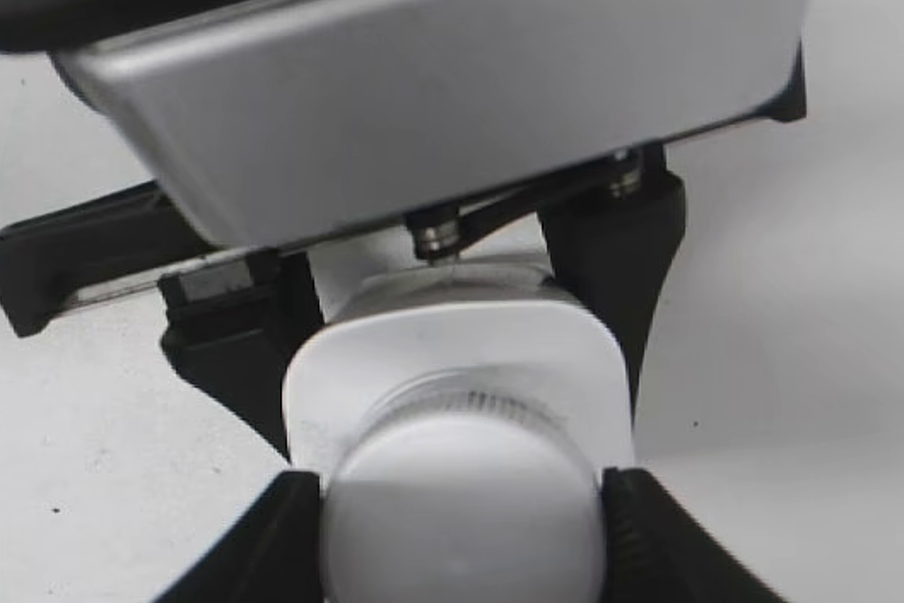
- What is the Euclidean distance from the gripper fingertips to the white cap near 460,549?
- It's 1 cm.
